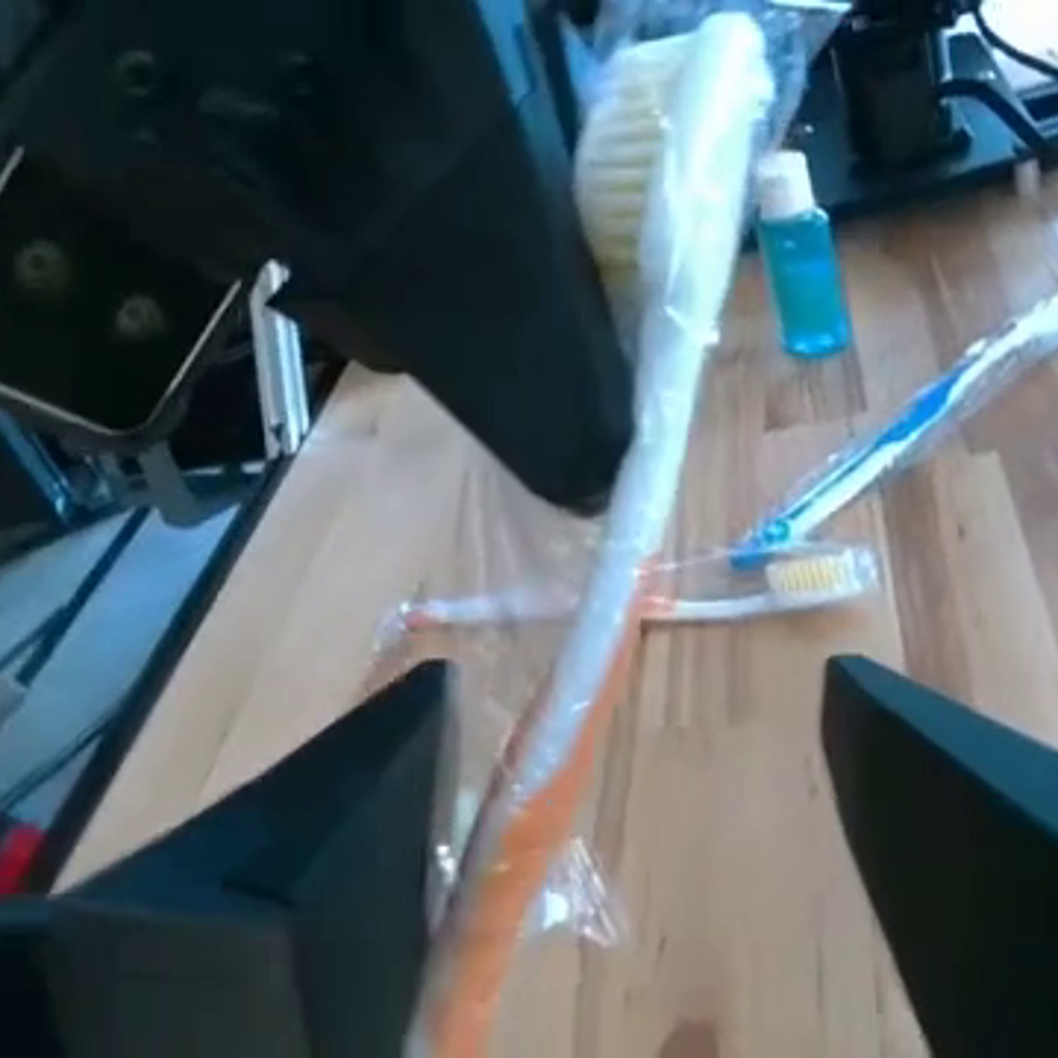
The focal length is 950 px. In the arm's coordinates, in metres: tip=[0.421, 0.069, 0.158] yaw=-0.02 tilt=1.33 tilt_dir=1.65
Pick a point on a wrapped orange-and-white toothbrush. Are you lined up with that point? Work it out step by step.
Wrapped orange-and-white toothbrush: pixel (606, 559)
Where the gripper would land if it went straight down: (657, 686)
Gap right in the picture: about 0.002 m
Gap up in the picture: about -0.003 m
Picture right, in the arm's axes = (cos(yaw), sin(yaw)) = (cos(-0.02), sin(-0.02)) = (1.000, -0.020)
Picture up, in the arm's axes = (-sin(yaw), cos(yaw)) = (0.020, 1.000)
Move = gap right * picture right + gap up * picture up = 0.002 * (1.000, -0.020) + (-0.003) * (0.020, 1.000) = (0.002, -0.003) m
Target = tip + move = (0.421, 0.069) + (0.002, -0.003) = (0.423, 0.066) m
Distance to move = sqrt(0.002^2 + (-0.003)^2) = 0.004 m
Lined up (within 0.02 m)? 0.004 < 0.02, so yes
